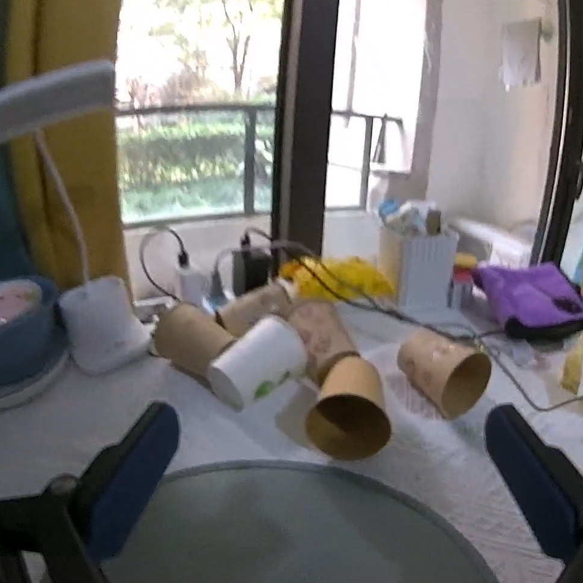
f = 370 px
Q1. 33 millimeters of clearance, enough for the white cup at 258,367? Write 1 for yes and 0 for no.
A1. 0

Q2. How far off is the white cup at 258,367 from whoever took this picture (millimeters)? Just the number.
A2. 336

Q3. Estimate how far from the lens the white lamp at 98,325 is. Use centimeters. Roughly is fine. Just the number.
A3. 38

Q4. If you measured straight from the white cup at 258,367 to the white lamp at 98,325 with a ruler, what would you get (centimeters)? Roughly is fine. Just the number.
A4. 22

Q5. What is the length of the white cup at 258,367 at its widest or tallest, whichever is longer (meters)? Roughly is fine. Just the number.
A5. 0.10

